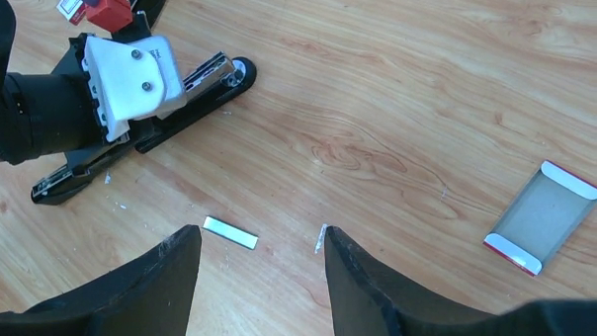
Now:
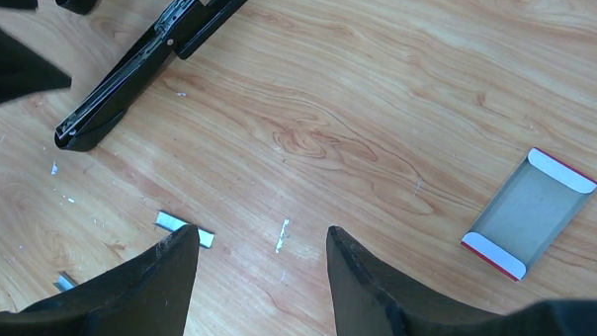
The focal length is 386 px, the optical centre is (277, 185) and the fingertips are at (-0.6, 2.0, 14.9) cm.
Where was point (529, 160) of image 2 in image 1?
[542, 171]
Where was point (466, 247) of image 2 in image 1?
[487, 247]
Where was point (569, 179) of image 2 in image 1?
[578, 187]
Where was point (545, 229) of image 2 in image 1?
[557, 231]
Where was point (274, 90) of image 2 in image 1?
[312, 109]
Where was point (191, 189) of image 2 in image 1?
[236, 196]
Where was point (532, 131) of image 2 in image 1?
[544, 147]
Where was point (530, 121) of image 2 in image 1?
[542, 137]
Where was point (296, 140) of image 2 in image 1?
[332, 154]
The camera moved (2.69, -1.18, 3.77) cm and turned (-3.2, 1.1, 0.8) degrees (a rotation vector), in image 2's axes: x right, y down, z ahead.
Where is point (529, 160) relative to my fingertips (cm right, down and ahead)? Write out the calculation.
Match in image 1: (542, 171)
Lens distortion: small
Corrected for the turn = (542, 171) rotated by (3.2, -1.1, -0.8) degrees = (532, 146)
Shift in y = 146 − 160 = -14 px
Pixels from centre = 146 − 185 = -39 px
Depth = (focal length × move down − pixels from centre × move ahead) / shift = (386 × (-1.18) − (-39) × 3.77) / (-14) = (-455.48 − (-147.03)) / (-14) = -308.45 / (-14) = 22.0 cm
Right of the camera = (x − centre x) × depth / focal length = (529 − 277) × 22.0 / 386 = 14.4 cm
Down from the camera = (y − centre y) × depth / focal length = (160 − 185) × 22.0 / 386 = -1.4 cm
From the fingertips = (right, down, depth) − fingertips = (14.4, -1.4, 22.0) − (-0.6, 2.0, 14.9) = (15.0, -3.4, 7.1) cm
Between the fingers? no
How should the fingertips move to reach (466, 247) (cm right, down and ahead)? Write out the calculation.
Match in image 1: (487, 247)
Lens distortion: small
Corrected for the turn = (487, 247) rotated by (3.2, -1.1, -0.8) degrees = (477, 222)
Shift in y = 222 − 247 = -25 px
Pixels from centre = 222 − 185 = 37 px
Depth = (focal length × move down − pixels from centre × move ahead) / shift = (386 × (-1.18) − 37 × 3.77) / (-25) = (-455.48 − 139.49) / (-25) = -594.97 / (-25) = 23.8 cm
Right of the camera = (x − centre x) × depth / focal length = (466 − 277) × 23.8 / 386 = 11.7 cm
Down from the camera = (y − centre y) × depth / focal length = (247 − 185) × 23.8 / 386 = 3.8 cm
From the fingertips = (right, down, depth) − fingertips = (11.7, 3.8, 23.8) − (-0.6, 2.0, 14.9) = (12.3, 1.8, 8.9) cm
Between the fingers? no
